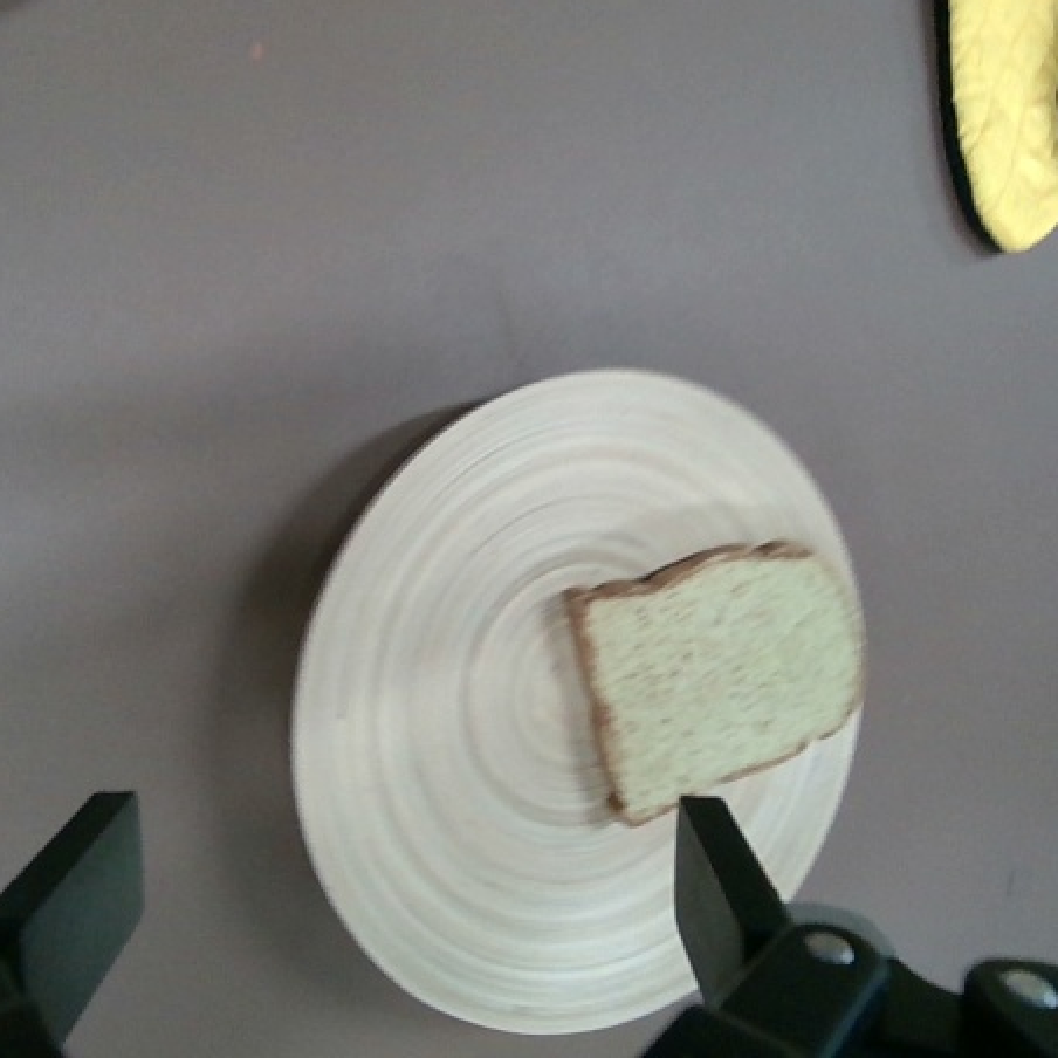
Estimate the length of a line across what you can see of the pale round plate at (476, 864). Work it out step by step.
Real size ≈ 29.2 cm
Opposite edges: (423, 997), (671, 380)
Size in the image = sqrt((671 - 423)^2 + (997 - 380)^2) = 665 px
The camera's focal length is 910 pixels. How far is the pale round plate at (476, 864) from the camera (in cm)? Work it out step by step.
Depth = focal length * real size / size in the image = 910 * 29.2 / 665 = 40.0 cm
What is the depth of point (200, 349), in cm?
36.8
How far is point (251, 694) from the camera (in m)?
0.386
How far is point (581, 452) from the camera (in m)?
0.415
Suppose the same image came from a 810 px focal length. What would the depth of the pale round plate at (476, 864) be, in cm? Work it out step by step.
Depth = focal length * real size / size in the image = 810 * 29.2 / 665 = 35.6 cm
